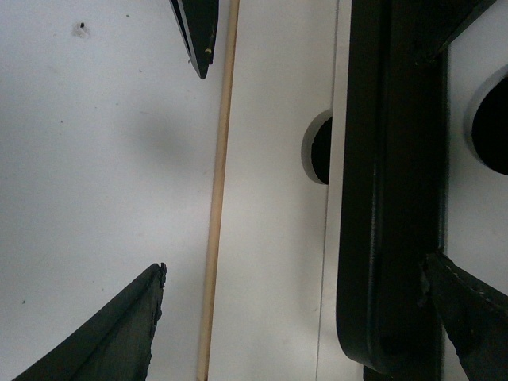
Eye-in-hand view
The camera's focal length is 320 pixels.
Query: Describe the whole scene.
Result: A thin, light brown rod or strip runs up and down across a pale, flat surface. To the right is a long black shape with rounded corners, along with round dark openings in the pale surface. Dark gripper parts show at the edges of the view.
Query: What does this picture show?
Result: It shows a close view of a pale surface with a thin tan strip, a long black rounded shape and dark gripper parts at the edges.
Query: Could you tell me how far to the left or right the point at x=389, y=199 is from the fingers? Answer in a sentence.
Result: The TCP must translate sideways to align with the point at x=389, y=199, by 4 centimetres to the right.
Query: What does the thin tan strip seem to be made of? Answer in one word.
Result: Wood
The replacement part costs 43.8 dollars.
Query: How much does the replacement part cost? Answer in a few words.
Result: 43.8 dollars
